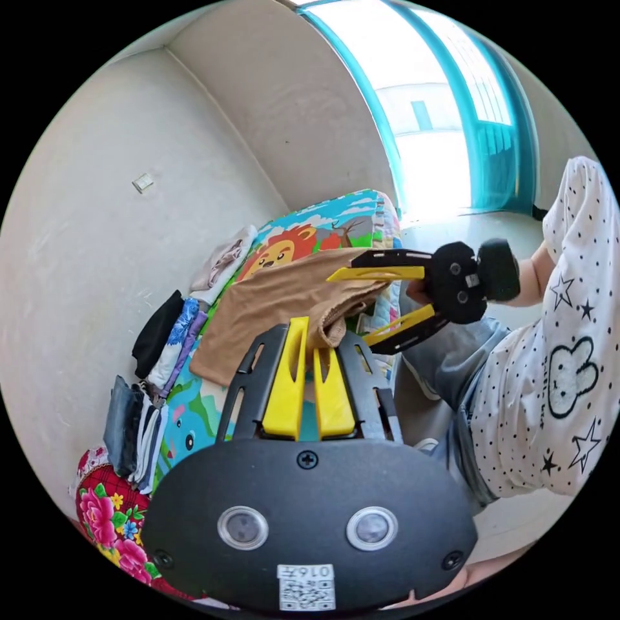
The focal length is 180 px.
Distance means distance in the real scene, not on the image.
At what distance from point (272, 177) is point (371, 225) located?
1.58 meters

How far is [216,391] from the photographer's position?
0.45 metres

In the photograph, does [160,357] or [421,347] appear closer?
[421,347]

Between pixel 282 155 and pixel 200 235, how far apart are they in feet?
3.54

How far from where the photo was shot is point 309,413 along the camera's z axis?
308 millimetres

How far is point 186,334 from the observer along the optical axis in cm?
62.6

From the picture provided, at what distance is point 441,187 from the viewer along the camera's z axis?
4.104 feet

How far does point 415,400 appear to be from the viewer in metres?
0.74

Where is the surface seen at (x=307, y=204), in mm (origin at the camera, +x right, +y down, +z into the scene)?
(-45, -1161, 1701)

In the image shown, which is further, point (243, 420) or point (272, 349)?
point (272, 349)

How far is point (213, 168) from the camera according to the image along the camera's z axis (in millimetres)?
1014

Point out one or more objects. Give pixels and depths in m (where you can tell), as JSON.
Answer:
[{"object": "pale wall", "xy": [97, 213]}, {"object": "bright window", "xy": [426, 110]}, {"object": "brown t-shirt", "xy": [278, 303], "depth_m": 0.492}, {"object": "cartoon play mat", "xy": [310, 236], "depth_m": 0.649}]

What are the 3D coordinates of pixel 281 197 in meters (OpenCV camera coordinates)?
(-0.312, -1.246, 1.686)

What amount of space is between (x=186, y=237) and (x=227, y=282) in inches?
21.32

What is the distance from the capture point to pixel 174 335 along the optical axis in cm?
58.3

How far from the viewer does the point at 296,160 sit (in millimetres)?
1303

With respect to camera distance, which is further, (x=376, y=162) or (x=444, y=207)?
(x=444, y=207)

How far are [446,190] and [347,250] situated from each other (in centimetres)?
181.7
